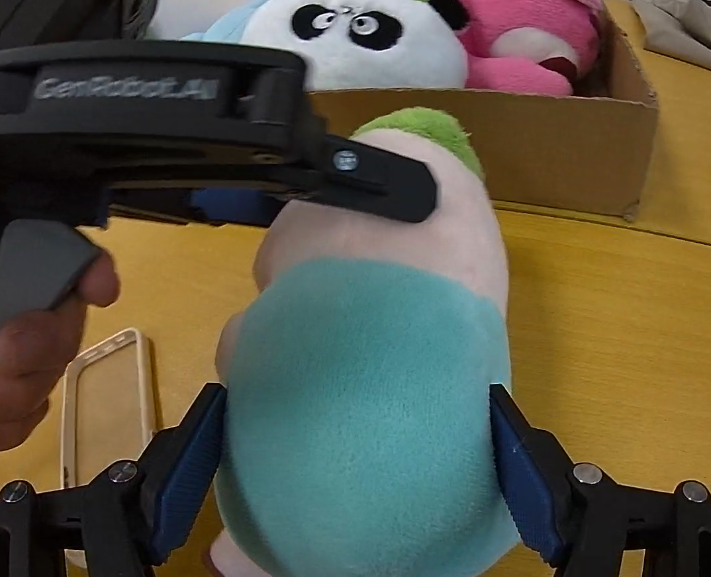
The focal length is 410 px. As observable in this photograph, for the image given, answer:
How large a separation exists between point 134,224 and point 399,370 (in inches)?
13.09

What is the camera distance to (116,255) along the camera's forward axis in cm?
31.7

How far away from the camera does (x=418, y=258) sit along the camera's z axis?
0.116 metres

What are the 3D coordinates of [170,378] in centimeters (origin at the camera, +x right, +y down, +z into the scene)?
(-10.9, 5.3, 21.9)

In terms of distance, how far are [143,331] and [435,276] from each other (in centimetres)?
21.5

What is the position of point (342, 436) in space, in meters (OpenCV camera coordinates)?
(-0.003, 0.035, 0.091)

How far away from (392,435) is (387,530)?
2.3 cm

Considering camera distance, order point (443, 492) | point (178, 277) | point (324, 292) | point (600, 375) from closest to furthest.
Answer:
1. point (443, 492)
2. point (324, 292)
3. point (600, 375)
4. point (178, 277)

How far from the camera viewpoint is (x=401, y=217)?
113 millimetres

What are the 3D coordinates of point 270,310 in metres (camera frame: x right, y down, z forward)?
(-0.024, 0.006, 0.113)

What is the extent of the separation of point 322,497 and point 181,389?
0.156 m

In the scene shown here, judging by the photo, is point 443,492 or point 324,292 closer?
point 443,492

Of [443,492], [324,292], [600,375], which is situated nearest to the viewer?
[443,492]

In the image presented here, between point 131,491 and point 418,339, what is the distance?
3.01 inches

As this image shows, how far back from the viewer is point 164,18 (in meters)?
0.998

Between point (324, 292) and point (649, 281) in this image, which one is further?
point (649, 281)

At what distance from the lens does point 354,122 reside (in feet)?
0.754

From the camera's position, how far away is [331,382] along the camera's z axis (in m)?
0.097

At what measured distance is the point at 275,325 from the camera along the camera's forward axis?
0.110 m

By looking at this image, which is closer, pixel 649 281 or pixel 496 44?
pixel 649 281

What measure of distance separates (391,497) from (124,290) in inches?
10.89

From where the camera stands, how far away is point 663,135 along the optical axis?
259mm

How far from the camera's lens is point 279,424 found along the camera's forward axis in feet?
0.318
